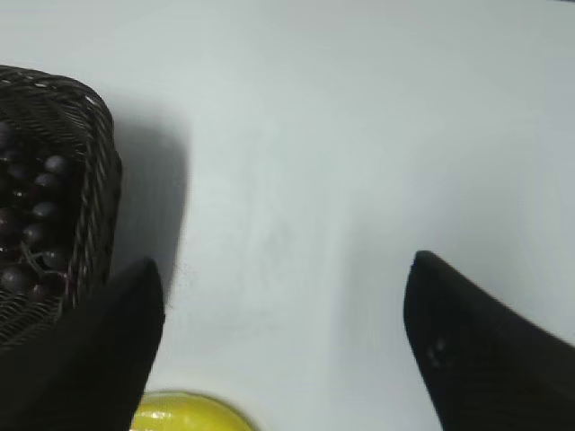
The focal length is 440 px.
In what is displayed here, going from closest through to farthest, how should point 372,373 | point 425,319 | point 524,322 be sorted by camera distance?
point 524,322
point 425,319
point 372,373

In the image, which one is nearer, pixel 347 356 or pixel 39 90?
pixel 39 90

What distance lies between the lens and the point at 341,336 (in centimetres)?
34.9

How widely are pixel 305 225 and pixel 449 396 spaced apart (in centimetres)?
25.9

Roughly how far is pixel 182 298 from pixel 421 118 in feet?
0.786

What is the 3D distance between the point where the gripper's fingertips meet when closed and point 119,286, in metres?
0.043

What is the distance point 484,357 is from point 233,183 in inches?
11.55

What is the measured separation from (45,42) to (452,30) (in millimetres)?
333

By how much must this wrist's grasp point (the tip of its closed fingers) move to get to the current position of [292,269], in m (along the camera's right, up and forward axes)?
(0.004, -0.031, 0.232)

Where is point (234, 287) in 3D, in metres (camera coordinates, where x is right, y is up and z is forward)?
(-0.045, -0.072, 0.356)

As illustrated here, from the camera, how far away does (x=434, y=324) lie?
102 millimetres

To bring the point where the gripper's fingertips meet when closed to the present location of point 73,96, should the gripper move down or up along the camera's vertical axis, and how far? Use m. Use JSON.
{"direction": "up", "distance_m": 0.094}

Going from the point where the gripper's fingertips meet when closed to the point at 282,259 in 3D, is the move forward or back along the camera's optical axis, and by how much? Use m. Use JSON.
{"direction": "forward", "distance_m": 0.233}

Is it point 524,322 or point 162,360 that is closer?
point 524,322

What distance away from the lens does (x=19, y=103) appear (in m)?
0.313

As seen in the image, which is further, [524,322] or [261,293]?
[261,293]

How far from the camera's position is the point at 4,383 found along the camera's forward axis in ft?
0.222

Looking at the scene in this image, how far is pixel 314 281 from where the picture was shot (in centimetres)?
35.2

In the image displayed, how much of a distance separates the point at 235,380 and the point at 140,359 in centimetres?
27.0

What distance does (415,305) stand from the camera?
11.3 centimetres

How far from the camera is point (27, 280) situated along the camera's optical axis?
0.324 meters

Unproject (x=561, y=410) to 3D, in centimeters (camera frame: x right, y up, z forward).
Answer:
(3.5, -2.7, 5.7)

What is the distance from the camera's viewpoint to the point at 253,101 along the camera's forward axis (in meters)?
0.358

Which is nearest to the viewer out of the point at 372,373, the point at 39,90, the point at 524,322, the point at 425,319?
the point at 524,322

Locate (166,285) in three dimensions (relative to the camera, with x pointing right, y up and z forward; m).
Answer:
(-0.100, -0.070, 0.360)

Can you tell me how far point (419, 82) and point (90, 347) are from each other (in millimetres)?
323

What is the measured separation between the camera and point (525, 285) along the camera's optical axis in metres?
0.339
